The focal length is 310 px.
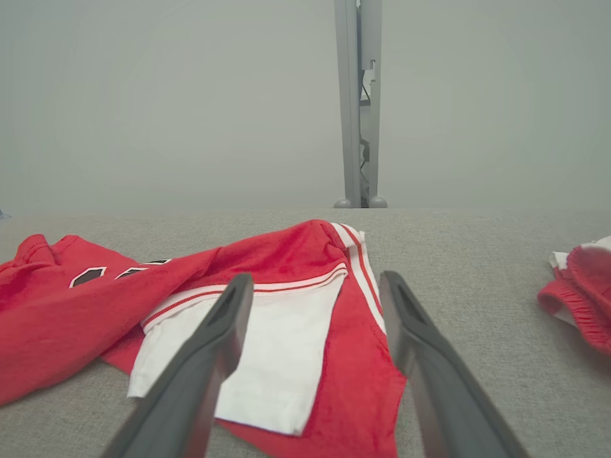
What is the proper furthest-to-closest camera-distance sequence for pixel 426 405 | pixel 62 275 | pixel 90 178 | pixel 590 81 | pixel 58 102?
pixel 90 178 → pixel 58 102 → pixel 590 81 → pixel 62 275 → pixel 426 405

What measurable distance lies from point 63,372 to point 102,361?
0.076 feet

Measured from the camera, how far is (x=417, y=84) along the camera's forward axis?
579mm

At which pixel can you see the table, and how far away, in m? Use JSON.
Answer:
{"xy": [477, 254], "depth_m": 0.286}

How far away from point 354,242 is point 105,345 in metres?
0.194

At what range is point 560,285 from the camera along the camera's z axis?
0.205 meters

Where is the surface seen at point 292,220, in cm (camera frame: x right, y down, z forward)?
(-1.7, -1.0, 38.8)

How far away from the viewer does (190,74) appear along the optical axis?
63.4 centimetres

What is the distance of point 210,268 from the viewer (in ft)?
0.780

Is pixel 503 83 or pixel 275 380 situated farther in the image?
pixel 503 83

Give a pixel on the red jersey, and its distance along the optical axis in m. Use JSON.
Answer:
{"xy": [32, 330], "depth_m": 0.200}

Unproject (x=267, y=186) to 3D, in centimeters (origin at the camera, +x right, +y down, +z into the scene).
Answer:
(-8.8, -9.7, 73.1)

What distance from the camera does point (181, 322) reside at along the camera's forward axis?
8.07 inches

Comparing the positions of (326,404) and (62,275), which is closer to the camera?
(326,404)

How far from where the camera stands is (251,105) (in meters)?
0.646

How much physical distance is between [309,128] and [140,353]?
0.547 metres

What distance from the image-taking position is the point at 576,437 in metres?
0.143

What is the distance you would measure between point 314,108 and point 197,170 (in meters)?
0.304

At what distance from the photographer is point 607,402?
0.156m

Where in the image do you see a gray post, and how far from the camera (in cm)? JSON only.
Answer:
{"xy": [352, 101], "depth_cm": 61.7}
